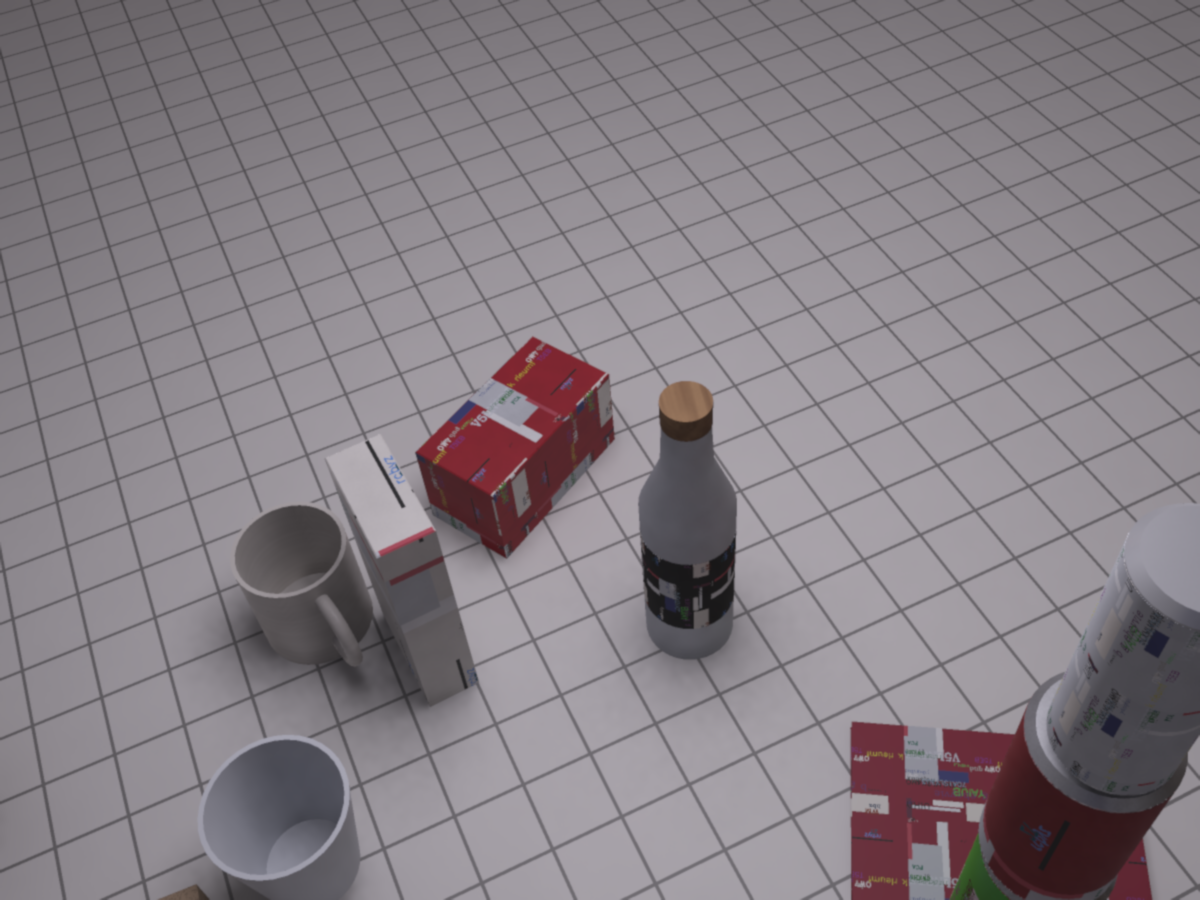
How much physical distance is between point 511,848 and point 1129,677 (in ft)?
1.439

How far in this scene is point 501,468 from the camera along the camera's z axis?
2.827 ft

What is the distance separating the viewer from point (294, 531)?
0.863m

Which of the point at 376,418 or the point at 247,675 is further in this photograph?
the point at 376,418

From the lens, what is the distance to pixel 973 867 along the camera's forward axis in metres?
0.640

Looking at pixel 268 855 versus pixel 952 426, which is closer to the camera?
pixel 268 855

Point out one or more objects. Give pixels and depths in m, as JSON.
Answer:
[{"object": "mug", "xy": [293, 564], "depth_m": 0.888}, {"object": "can", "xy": [1137, 663], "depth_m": 0.436}]

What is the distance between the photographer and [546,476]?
90.0cm

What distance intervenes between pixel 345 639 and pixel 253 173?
594 millimetres

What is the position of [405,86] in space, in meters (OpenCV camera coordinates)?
(-0.200, -0.375, 1.287)

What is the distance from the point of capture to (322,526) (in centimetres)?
85.6

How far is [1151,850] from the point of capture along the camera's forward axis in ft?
2.441

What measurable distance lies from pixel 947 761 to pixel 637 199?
0.594m

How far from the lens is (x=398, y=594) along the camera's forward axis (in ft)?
2.396

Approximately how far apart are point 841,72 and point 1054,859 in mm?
897

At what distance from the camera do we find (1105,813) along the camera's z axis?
0.509 m

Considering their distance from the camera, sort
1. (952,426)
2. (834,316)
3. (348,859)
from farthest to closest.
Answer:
(834,316)
(952,426)
(348,859)

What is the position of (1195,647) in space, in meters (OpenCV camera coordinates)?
(0.197, 0.065, 0.414)
